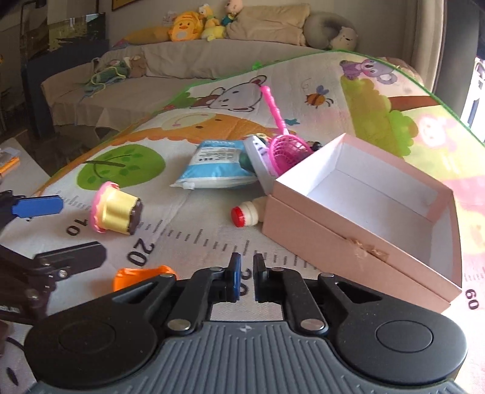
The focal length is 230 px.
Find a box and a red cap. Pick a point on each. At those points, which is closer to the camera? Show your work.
Box: at (362, 215), depth ≈ 27.2 cm
Red cap: at (236, 214), depth ≈ 23.3 cm
Depths: 23.3 < 27.2
Closer: red cap
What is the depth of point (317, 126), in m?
0.497
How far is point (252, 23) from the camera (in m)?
0.999
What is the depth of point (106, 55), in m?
1.468
